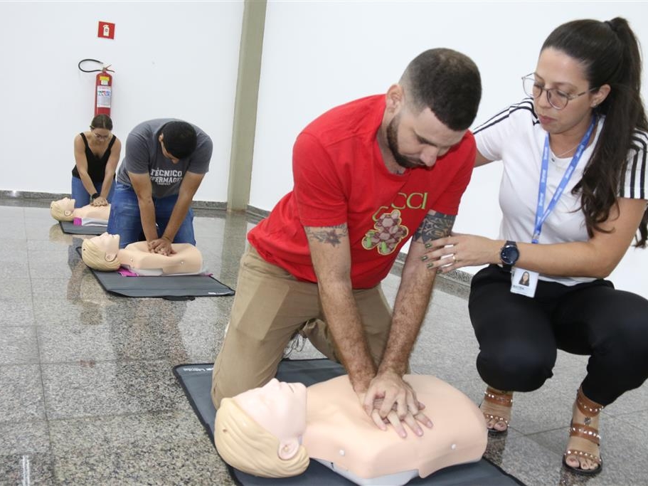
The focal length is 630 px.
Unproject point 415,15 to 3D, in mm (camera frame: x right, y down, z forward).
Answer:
(624, -1561, 4358)

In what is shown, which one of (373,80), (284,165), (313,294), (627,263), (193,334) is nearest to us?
(313,294)

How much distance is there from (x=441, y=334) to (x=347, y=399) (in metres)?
1.35

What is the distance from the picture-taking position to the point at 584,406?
5.33 ft

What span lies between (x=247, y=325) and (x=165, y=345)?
0.59 m

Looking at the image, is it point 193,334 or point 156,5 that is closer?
point 193,334

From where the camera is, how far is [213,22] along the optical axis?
21.2ft

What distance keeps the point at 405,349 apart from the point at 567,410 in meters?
0.86

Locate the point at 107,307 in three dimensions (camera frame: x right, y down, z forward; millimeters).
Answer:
(-878, 262, 2547)

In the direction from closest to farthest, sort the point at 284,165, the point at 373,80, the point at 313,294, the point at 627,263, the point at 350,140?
1. the point at 350,140
2. the point at 313,294
3. the point at 627,263
4. the point at 373,80
5. the point at 284,165

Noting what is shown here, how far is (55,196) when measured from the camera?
6169 mm

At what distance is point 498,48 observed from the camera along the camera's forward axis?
3.73 metres

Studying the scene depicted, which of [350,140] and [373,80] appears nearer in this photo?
[350,140]

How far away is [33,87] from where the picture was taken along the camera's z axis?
5917 millimetres

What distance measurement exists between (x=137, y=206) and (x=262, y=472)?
7.96ft

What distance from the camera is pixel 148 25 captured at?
623 centimetres

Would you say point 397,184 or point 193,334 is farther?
point 193,334

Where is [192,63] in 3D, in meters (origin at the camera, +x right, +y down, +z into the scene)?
(-1.35, -1.84, 6.48)

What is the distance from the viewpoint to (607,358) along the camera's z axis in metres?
1.50

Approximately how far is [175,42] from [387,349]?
18.5ft

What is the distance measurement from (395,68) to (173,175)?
6.55 ft

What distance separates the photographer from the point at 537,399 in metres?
2.07

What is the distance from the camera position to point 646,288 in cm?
297
